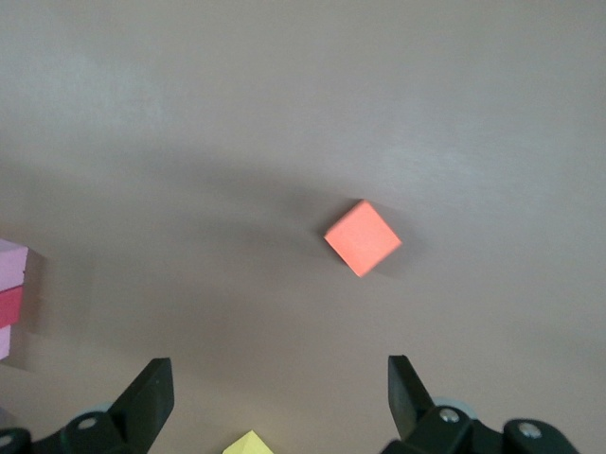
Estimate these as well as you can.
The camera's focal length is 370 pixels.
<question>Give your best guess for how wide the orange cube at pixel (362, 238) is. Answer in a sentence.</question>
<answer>The width across the orange cube at pixel (362, 238) works out to 62 mm.</answer>
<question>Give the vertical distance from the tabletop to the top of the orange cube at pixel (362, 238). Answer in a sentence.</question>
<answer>Measured up from the tabletop, the highest point of the orange cube at pixel (362, 238) is at 57 mm.</answer>
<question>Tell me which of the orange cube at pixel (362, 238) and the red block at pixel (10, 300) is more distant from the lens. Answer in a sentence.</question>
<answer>As for the orange cube at pixel (362, 238) and the red block at pixel (10, 300), the farther away is the red block.</answer>
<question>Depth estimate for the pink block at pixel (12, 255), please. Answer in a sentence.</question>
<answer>The camera sees the pink block at pixel (12, 255) at a depth of 512 mm.</answer>
